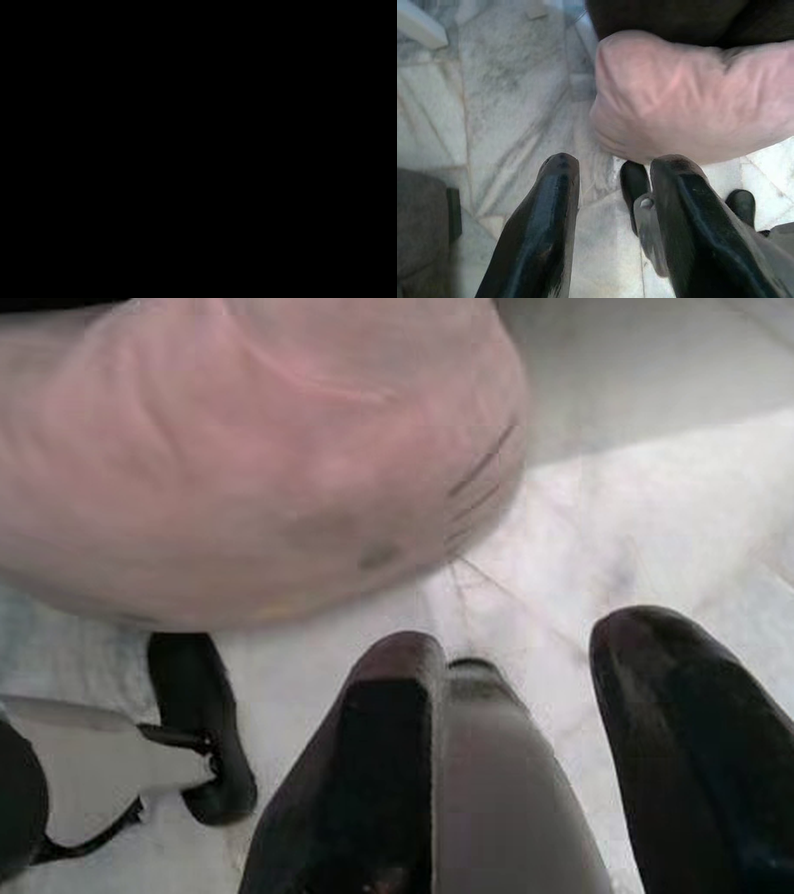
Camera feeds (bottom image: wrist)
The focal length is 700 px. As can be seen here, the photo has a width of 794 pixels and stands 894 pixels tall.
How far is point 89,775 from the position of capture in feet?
1.385

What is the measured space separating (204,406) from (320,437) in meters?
0.067

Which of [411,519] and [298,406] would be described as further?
[411,519]

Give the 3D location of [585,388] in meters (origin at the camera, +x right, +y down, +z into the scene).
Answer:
(0.168, -0.187, 0.622)

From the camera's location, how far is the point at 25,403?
37.3 cm

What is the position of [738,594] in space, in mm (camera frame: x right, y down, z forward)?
(302, -2, 610)

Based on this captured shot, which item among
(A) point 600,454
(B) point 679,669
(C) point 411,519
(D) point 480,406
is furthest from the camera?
(A) point 600,454

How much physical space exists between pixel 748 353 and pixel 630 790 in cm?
65.2

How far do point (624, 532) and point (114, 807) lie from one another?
464 millimetres

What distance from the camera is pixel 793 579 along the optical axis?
61.1cm

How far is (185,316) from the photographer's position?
1.153 feet

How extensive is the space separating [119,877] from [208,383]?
51.3 cm

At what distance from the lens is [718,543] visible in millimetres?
614

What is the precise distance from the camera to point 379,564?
0.547m

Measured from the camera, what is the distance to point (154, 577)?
1.530 ft

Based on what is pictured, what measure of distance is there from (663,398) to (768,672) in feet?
0.852

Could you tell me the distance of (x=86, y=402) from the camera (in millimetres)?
372

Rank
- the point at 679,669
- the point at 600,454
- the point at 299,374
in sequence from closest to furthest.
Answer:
the point at 679,669
the point at 299,374
the point at 600,454

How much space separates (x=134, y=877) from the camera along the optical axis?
667 mm

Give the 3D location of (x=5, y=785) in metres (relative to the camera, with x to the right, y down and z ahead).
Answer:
(-0.183, 0.089, 0.327)

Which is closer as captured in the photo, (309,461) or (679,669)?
(679,669)

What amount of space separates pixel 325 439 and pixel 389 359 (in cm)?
6.0

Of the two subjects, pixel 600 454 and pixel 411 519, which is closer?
pixel 411 519
